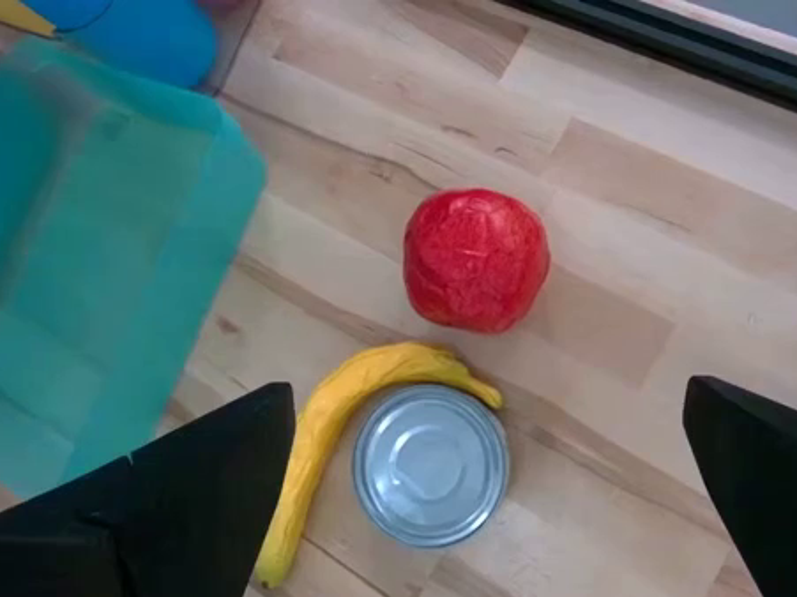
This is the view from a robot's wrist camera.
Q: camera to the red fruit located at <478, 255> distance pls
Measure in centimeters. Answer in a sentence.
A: Along the camera's viewing axis, the red fruit located at <478, 255> is 27.6 cm out.
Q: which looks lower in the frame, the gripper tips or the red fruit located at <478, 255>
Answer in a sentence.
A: The gripper tips are lower in the frame.
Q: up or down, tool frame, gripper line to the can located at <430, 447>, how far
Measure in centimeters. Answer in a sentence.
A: The gripper-frame vertical offset from the gripper line to the can located at <430, 447> comes out to 12.0 cm down.
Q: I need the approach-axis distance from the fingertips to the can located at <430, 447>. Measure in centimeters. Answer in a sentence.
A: The forward distance from the fingertips along the approach axis to the can located at <430, 447> is 17.2 cm.
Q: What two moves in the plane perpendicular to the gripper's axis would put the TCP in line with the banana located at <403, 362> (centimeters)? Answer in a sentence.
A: To center the banana located at <403, 362> on the tool axis, the gripper moves 3.5 cm left and 8.1 cm down.
